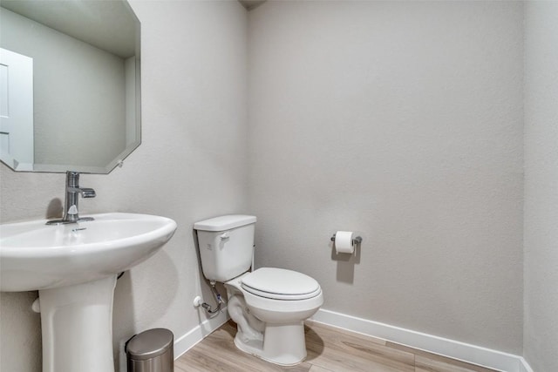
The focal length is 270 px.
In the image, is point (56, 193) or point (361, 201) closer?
point (56, 193)

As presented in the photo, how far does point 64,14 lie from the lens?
105 centimetres

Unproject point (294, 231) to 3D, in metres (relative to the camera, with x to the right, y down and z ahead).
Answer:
(0.11, 0.32, 1.90)

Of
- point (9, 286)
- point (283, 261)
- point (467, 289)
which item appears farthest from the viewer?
point (283, 261)

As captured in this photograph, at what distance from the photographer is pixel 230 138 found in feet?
6.19

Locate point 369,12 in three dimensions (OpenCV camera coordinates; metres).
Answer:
(0.56, -1.07, 1.64)

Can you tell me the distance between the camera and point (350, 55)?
1704 mm

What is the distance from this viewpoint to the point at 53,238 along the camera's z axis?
2.81 feet

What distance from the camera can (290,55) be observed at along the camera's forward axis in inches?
74.6

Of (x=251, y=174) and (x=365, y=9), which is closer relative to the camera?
(x=365, y=9)

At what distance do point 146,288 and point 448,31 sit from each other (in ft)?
6.81

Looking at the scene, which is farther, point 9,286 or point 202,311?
point 202,311

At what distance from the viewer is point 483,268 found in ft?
4.61

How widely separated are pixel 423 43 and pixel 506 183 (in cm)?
88

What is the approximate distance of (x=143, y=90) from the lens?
1291mm

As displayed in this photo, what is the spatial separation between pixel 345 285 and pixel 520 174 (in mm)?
1122

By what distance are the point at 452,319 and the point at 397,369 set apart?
0.42 m

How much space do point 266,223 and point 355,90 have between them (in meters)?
1.11

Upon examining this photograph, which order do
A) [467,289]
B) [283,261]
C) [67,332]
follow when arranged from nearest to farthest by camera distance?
[67,332], [467,289], [283,261]

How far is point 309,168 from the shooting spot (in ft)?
6.04

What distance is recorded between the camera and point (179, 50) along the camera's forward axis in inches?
58.0

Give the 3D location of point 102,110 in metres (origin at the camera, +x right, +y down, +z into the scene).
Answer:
(-0.78, -0.33, 1.18)

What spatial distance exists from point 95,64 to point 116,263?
915 mm
